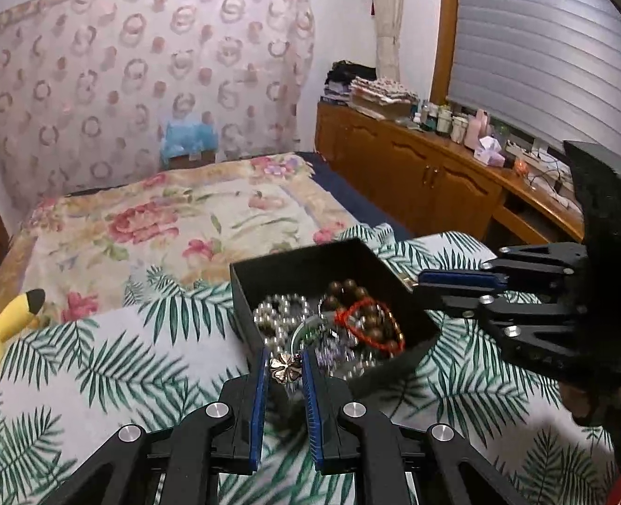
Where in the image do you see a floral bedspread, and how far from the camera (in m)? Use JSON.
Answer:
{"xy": [174, 227], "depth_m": 0.869}

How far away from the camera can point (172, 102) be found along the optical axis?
1.54 m

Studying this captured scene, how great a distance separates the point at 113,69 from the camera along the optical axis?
1.18 m

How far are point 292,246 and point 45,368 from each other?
0.70 m

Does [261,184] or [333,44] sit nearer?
[261,184]

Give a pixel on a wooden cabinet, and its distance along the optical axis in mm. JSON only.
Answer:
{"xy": [426, 185], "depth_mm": 1401}

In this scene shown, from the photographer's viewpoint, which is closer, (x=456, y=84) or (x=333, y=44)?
(x=456, y=84)

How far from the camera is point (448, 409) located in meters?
0.20

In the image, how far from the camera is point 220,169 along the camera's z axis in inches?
48.73

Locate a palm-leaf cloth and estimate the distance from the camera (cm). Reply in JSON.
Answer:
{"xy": [108, 363], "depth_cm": 19.1}

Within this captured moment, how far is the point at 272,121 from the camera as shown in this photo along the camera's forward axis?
1917 millimetres

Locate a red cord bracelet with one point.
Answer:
[373, 325]

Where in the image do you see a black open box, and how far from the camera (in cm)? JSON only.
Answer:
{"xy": [286, 264], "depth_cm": 25.3}

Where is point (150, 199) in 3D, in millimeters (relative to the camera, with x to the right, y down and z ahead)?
(-627, -224, 1004)

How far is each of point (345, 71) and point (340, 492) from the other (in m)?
2.18

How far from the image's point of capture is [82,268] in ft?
2.15

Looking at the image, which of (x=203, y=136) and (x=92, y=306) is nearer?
(x=92, y=306)

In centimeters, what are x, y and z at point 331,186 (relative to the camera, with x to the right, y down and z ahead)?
(9.5, -28.8, 123.0)

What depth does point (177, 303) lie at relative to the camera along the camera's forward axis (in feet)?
0.84

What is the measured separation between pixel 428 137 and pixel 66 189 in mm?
2265

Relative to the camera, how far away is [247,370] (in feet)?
0.70

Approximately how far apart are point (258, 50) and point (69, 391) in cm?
206.4
